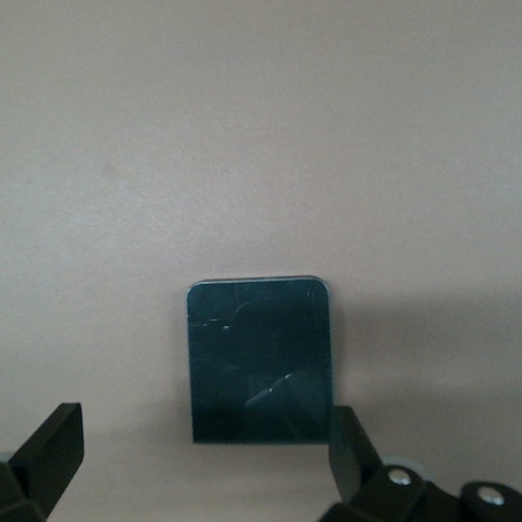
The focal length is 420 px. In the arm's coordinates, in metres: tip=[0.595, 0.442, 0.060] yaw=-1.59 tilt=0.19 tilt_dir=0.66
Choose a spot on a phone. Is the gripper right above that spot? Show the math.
Phone: at (260, 343)
Spot straight below the gripper: (226, 384)
Offset right in the picture ≈ 0.018 m
Offset up in the picture ≈ 0.021 m
Picture right, in the arm's axes = (cos(yaw), sin(yaw)) = (cos(-1.59), sin(-1.59)) = (-0.019, -1.000)
Picture up, in the arm's axes = (-sin(yaw), cos(yaw)) = (1.000, -0.019)
Move = offset right × picture right + offset up × picture up = 0.018 × (-0.019, -1.000) + 0.021 × (1.000, -0.019) = (0.021, -0.018) m
Target = tip + move = (0.595, 0.442) + (0.021, -0.018) = (0.616, 0.424) m
Distance to move = √(0.021² + (-0.018)²) = 0.028 m
Lined up (within 0.02 m)? 0.028 ≥ 0.02, so no
